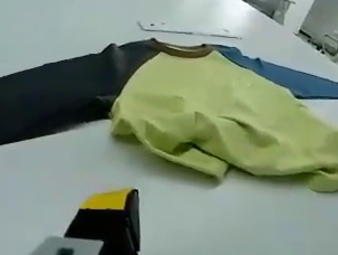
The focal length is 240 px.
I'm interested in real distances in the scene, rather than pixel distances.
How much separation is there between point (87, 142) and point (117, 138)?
0.04 meters

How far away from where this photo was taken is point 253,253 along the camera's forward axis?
187 millimetres

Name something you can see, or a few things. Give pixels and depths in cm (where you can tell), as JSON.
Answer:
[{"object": "long-sleeved garment", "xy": [217, 116]}, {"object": "thin pale strip", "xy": [191, 30], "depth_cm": 53.8}, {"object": "dark grey sleeve", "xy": [7, 110]}, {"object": "blue sleeve", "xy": [290, 76], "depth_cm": 47.9}]

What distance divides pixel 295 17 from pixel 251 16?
373.6 centimetres

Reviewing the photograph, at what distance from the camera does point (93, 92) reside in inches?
11.60

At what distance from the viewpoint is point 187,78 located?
0.37m

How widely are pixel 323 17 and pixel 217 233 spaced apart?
5264 millimetres

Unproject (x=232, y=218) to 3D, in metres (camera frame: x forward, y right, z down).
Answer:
(0.214, 0.056, 0.091)

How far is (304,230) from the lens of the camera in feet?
0.68

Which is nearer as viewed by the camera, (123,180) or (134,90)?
(123,180)

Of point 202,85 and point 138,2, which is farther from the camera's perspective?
point 138,2

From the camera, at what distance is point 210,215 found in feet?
0.70

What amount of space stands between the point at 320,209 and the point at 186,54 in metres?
0.34

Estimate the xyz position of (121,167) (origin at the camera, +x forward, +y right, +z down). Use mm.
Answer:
(236, -49, 40)

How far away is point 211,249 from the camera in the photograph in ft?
0.61

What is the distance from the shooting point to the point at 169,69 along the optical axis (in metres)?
0.38

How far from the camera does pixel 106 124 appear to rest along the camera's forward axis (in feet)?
0.89

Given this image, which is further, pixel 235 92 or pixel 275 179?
pixel 235 92
